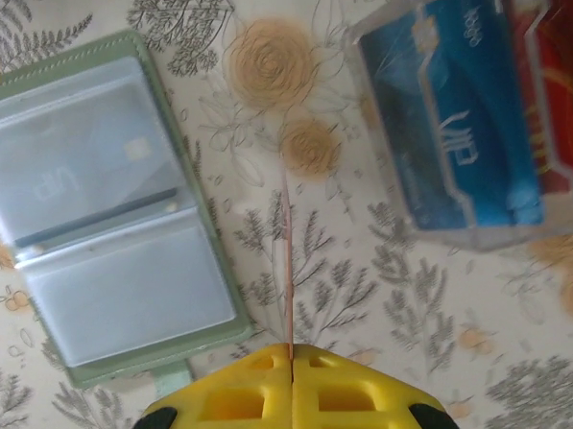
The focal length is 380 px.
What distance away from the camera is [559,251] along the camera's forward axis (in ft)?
0.648

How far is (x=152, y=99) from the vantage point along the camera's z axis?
170mm

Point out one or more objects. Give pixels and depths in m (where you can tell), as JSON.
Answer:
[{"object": "red credit card", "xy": [288, 263], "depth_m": 0.194}, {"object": "clear box", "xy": [476, 236]}]

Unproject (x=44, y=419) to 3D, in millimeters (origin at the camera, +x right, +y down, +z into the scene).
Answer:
(-140, 119, 213)

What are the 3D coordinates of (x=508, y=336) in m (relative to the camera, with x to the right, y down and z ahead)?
(0.125, 0.069, 0.208)

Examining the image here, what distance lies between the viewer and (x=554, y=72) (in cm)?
13.4

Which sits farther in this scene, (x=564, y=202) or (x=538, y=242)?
(x=538, y=242)

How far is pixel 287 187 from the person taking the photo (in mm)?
187

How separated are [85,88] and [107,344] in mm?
127

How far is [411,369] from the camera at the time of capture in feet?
0.692

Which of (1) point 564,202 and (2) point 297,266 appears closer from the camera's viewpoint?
(1) point 564,202

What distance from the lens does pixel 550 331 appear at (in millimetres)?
208

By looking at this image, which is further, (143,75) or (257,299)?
(257,299)

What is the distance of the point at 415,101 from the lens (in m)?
0.159

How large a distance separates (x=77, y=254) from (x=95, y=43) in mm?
99

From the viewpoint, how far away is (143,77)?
169 mm

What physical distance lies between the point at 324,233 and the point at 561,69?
11.6 cm

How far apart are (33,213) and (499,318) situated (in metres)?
0.248
